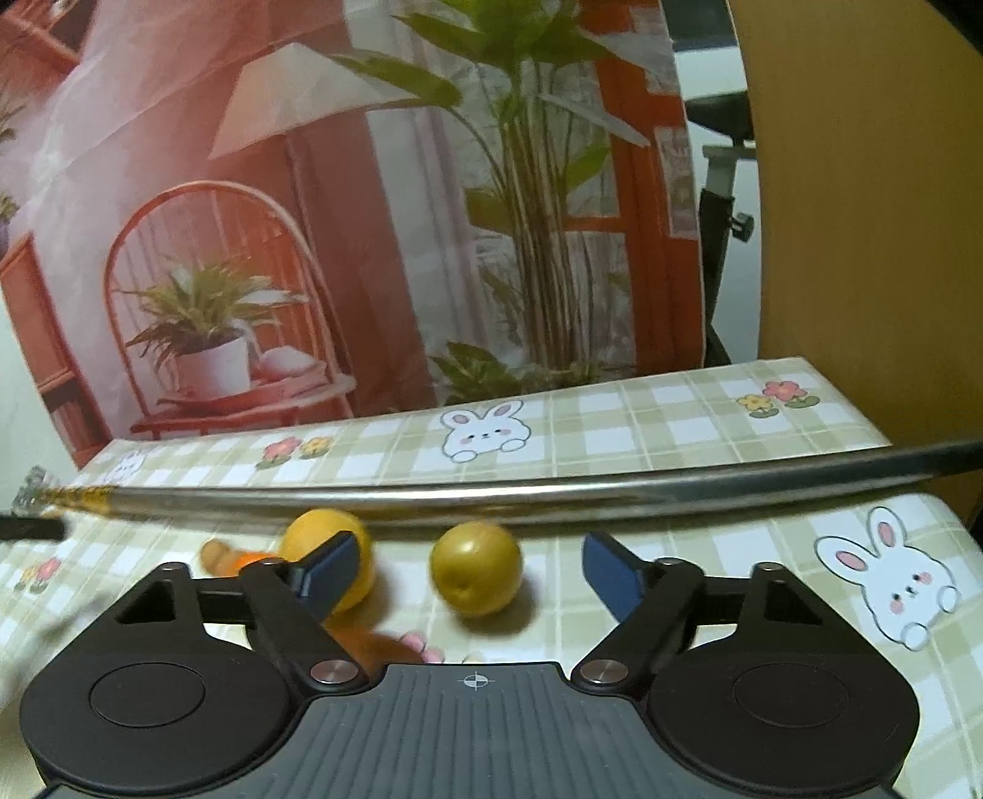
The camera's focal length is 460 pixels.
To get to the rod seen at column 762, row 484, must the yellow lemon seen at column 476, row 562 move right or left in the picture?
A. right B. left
A
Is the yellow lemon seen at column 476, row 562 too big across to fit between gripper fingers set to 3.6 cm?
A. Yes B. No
A
